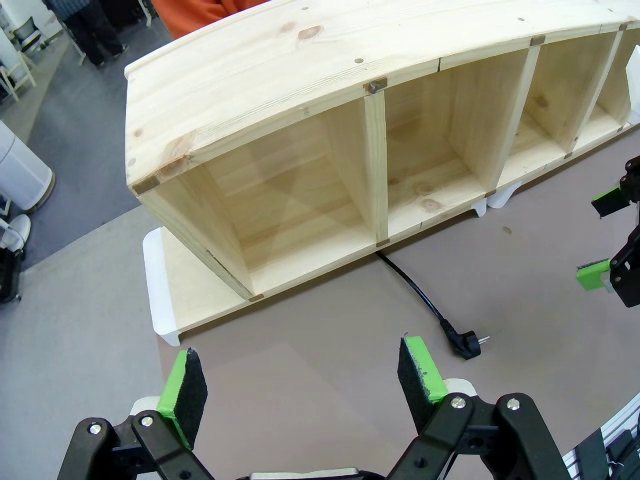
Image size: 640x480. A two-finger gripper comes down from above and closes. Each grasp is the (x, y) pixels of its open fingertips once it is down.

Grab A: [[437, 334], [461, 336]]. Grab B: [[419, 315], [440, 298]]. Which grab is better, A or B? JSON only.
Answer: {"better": "B", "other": "finger_hits_object"}

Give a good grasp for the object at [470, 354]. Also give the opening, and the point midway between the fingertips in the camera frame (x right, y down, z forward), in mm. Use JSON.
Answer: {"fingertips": [[421, 312], [437, 299]], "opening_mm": 30, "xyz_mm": [160, 88, 505]}

